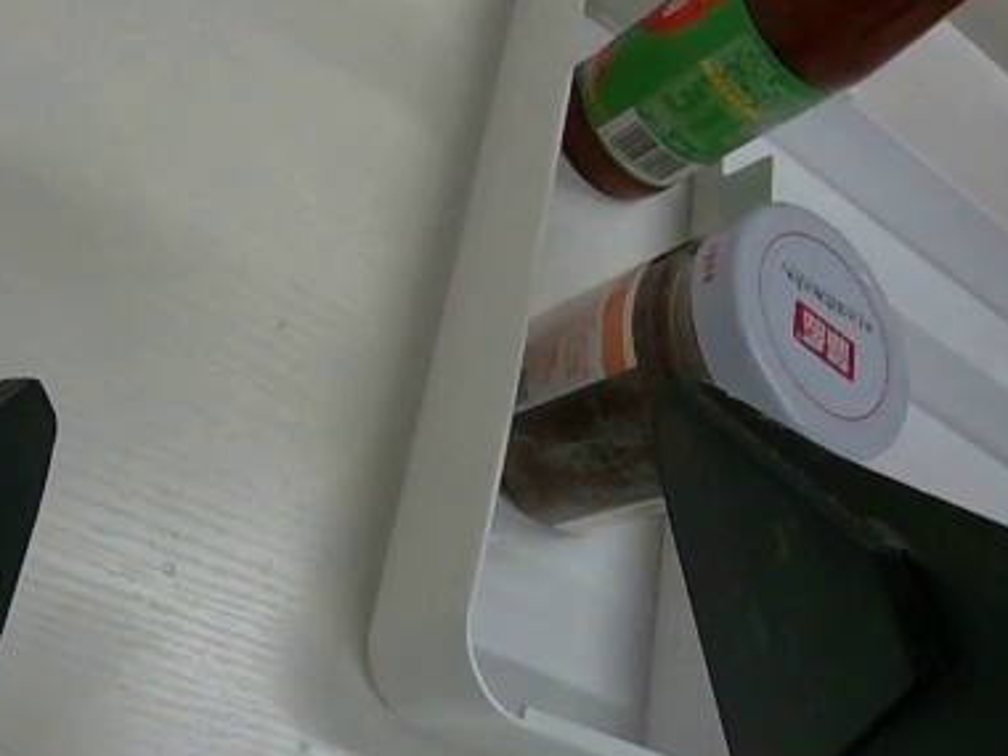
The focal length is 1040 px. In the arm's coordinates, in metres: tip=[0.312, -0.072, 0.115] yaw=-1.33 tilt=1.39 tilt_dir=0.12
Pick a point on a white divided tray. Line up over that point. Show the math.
White divided tray: at (545, 645)
Where the gripper would land: (102, 543)
Gap right in the image: about 0.124 m
Gap up in the image: about -0.013 m
Image right, in the arm's axes = (cos(yaw), sin(yaw)) = (cos(-1.33), sin(-1.33)) = (0.238, -0.971)
Image up, in the arm's axes = (-sin(yaw), cos(yaw)) = (0.971, 0.238)
Move = gap right * image right + gap up * image up = 0.124 * (0.238, -0.971) + (-0.013) * (0.971, 0.238) = (0.017, -0.123) m
Goal = tip + move = (0.312, -0.072) + (0.017, -0.123) = (0.329, -0.195) m
Length of the move = sqrt(0.017^2 + (-0.123)^2) = 0.124 m
Lined up to begin with (within 0.02 m)? 0.124 >= 0.02, so no
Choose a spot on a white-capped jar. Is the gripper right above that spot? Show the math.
White-capped jar: at (767, 311)
Where the gripper would land: (102, 543)
Gap right in the image: about 0.105 m
Gap up in the image: about 0.043 m
Image right, in the arm's axes = (cos(yaw), sin(yaw)) = (cos(-1.33), sin(-1.33)) = (0.238, -0.971)
Image up, in the arm's axes = (-sin(yaw), cos(yaw)) = (0.971, 0.238)
Move = gap right * image right + gap up * image up = 0.105 * (0.238, -0.971) + 0.043 * (0.971, 0.238) = (0.067, -0.092) m
Goal = tip + move = (0.312, -0.072) + (0.067, -0.092) = (0.379, -0.164) m
Length of the move = sqrt(0.067^2 + (-0.092)^2) = 0.114 m
Lined up (within 0.02 m)? 0.114 >= 0.02, so no
